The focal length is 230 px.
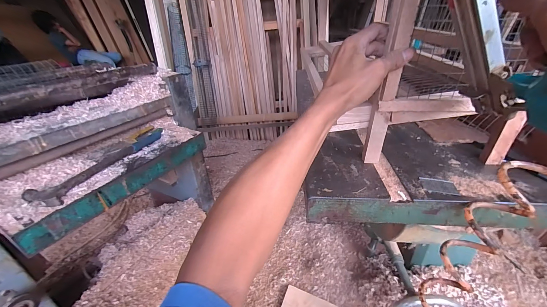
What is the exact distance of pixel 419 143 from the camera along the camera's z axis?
442 millimetres

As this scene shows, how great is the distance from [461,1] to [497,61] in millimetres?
73

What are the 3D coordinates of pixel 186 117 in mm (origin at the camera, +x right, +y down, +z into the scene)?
(-321, -134, 866)

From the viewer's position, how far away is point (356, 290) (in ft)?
2.687

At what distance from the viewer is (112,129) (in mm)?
668

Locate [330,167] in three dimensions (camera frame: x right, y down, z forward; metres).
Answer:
(0.094, 0.023, 0.382)

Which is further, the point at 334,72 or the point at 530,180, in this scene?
the point at 530,180

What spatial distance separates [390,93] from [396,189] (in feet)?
0.452

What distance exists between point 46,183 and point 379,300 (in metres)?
1.016

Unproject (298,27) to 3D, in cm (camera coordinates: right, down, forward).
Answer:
(18.9, -93.9, 174.2)

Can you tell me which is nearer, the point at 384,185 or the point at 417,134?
the point at 384,185

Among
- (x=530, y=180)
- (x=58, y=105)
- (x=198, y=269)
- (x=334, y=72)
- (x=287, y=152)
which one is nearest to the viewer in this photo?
(x=198, y=269)

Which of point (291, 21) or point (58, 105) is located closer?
point (58, 105)

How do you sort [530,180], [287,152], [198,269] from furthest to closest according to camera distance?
[530,180]
[287,152]
[198,269]

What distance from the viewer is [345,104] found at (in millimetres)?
280

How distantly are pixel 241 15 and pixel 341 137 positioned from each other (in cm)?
163.3

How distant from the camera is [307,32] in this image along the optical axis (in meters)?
1.756

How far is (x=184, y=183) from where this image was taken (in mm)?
1054

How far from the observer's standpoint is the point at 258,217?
221 mm

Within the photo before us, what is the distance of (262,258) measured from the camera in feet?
0.754

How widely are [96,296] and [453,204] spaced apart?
1006 mm

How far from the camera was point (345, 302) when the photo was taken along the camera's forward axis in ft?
2.636

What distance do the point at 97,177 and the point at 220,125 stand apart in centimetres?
132.8
